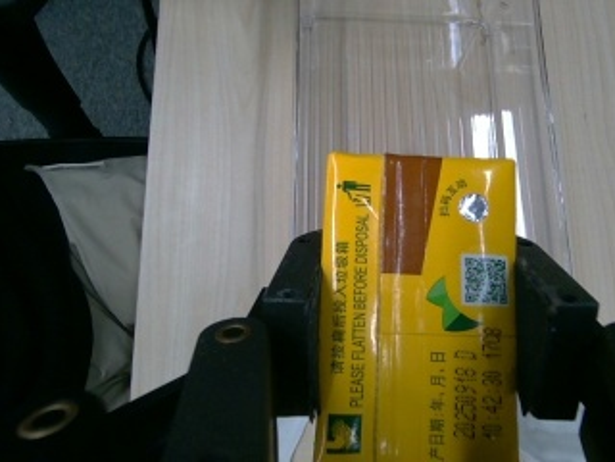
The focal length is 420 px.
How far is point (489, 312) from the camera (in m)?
0.071
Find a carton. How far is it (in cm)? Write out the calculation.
Position in the image: (418, 297)
Opposite edges: (321, 307), (514, 307)
Size in pixels = 514 − 321 = 193 px
Physical size ≈ 3.3 cm
Depth = focal length × physical size / size in pixels = 420 × 3.3 / 193 = 7.2 cm
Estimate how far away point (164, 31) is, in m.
0.325
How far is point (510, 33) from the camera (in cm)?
35.7
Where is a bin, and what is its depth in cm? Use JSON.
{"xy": [346, 106], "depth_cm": 32.7}
